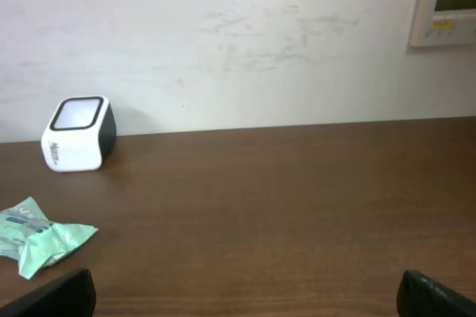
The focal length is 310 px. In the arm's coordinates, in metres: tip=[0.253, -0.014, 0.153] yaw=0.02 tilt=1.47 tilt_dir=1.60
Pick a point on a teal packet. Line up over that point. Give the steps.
Teal packet: pixel (18, 235)
Spot straight below the gripper: below the image
Offset right in the image ≈ -0.246 m
Offset up in the image ≈ 0.180 m
Image right, in the arm's axes = (cos(yaw), sin(yaw)) = (cos(0.02), sin(0.02)) = (1.000, 0.020)
Image up, in the arm's axes = (-sin(yaw), cos(yaw)) = (-0.020, 1.000)
Move = offset right * image right + offset up * image up = -0.246 * (1.000, 0.020) + 0.180 * (-0.020, 1.000) = (-0.250, 0.175) m
New position = tip + move = (0.253, -0.014) + (-0.250, 0.175) = (0.003, 0.161) m
Distance to move = sqrt((-0.250)^2 + 0.175^2) = 0.305 m
Lined up before the move (within 0.02 m)? 0.305 >= 0.02, so no
